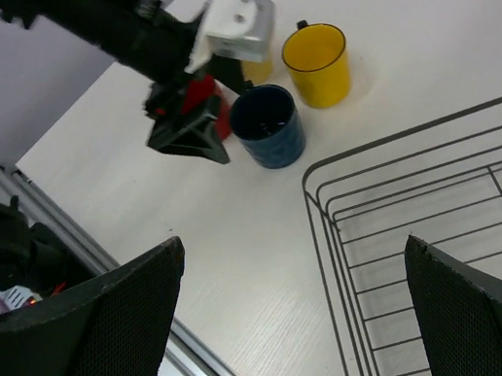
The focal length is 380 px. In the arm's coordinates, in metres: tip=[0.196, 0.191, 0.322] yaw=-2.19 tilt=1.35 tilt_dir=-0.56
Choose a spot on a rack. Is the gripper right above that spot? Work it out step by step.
Rack: pixel (500, 182)
Where the gripper would land: (366, 335)
Gap right in the picture ≈ 0.175 m
Gap up in the picture ≈ 0.166 m
Picture right, in the arm's axes = (cos(yaw), sin(yaw)) = (cos(-2.19), sin(-2.19)) = (-0.580, -0.814)
Picture up, in the arm's axes = (-sin(yaw), cos(yaw)) = (0.814, -0.580)
Move = gap right × picture right + gap up × picture up = 0.175 × (-0.580, -0.814) + 0.166 × (0.814, -0.580) = (0.034, -0.239) m
New position = tip + move = (0.196, 0.191) + (0.034, -0.239) = (0.230, -0.048) m
Length of the move = √(0.034² + (-0.239)²) = 0.241 m
Lined up (within 0.02 m)? 0.241 ≥ 0.02, so no
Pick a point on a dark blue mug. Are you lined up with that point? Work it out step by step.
Dark blue mug: pixel (265, 120)
Where the gripper would land: (366, 335)
Gap right in the picture ≈ -0.113 m
Gap up in the picture ≈ 0.291 m
Picture right, in the arm's axes = (cos(yaw), sin(yaw)) = (cos(-2.19), sin(-2.19)) = (-0.580, -0.814)
Picture up, in the arm's axes = (-sin(yaw), cos(yaw)) = (0.814, -0.580)
Move = gap right × picture right + gap up × picture up = -0.113 × (-0.580, -0.814) + 0.291 × (0.814, -0.580) = (0.302, -0.077) m
New position = tip + move = (0.196, 0.191) + (0.302, -0.077) = (0.498, 0.114) m
Length of the move = √(0.302² + (-0.077)²) = 0.312 m
Lined up (within 0.02 m)? 0.312 ≥ 0.02, so no
